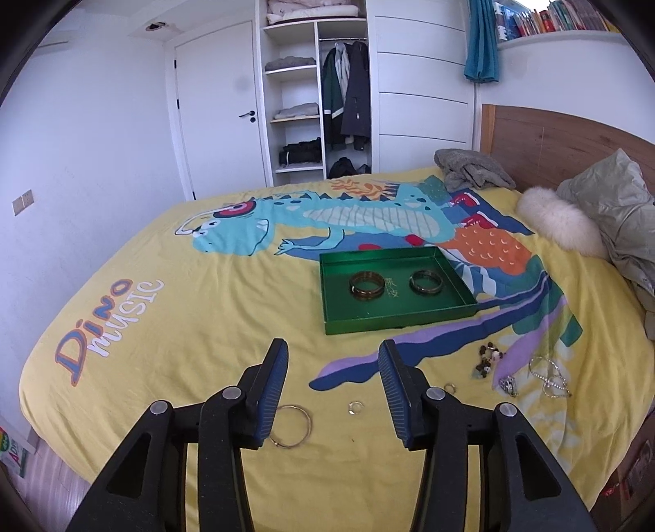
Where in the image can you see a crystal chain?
[548, 377]

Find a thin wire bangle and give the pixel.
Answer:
(291,425)

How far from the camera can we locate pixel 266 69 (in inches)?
47.52

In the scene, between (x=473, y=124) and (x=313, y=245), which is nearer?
(x=313, y=245)

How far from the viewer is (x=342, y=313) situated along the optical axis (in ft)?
1.56

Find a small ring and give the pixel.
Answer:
(355, 406)

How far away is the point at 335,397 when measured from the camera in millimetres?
343

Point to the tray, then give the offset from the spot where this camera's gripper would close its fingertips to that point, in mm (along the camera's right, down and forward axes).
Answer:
(393, 318), offset (103, 33, 292)

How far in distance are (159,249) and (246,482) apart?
820 millimetres

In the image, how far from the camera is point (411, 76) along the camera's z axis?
1.16m

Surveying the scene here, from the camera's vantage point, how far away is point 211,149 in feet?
6.47

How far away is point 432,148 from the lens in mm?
1453

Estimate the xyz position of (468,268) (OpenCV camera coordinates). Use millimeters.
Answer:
(316, -25, 529)

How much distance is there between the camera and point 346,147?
1.73 m

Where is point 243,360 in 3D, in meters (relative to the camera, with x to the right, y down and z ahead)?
(-0.152, 0.138, 0.391)

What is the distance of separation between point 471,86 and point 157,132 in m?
2.61

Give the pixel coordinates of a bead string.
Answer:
[487,359]

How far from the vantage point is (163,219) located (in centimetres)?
103.9

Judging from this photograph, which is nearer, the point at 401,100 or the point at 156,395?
the point at 156,395

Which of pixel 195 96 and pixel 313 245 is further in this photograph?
pixel 195 96

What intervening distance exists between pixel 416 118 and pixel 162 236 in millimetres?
1593

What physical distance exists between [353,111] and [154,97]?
1878 mm
